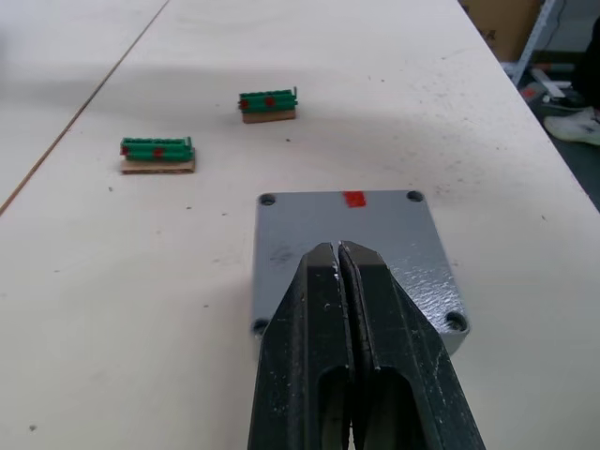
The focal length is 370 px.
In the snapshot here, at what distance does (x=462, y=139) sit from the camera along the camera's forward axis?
298 mm

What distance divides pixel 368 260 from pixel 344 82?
1.014 feet

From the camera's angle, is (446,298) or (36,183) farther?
(36,183)

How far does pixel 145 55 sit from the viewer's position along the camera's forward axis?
1.252 ft

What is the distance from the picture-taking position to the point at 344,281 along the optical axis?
0.08 metres

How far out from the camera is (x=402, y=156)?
28.1cm

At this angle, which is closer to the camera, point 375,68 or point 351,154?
point 351,154

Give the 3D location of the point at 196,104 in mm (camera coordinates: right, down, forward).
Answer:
(-92, -104, 321)

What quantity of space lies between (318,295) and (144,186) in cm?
21.8

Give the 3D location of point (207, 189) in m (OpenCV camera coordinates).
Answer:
(-0.064, -0.023, 0.252)

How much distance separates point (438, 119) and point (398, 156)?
6.7 cm

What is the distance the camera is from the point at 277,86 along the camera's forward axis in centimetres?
34.2

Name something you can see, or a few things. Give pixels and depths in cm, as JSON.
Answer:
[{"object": "lid", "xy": [384, 230], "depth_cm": 15.6}]

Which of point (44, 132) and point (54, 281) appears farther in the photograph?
point (44, 132)

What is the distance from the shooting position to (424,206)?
0.541 feet

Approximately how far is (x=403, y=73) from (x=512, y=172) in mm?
158

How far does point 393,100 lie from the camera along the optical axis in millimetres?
333

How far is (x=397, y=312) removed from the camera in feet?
0.22
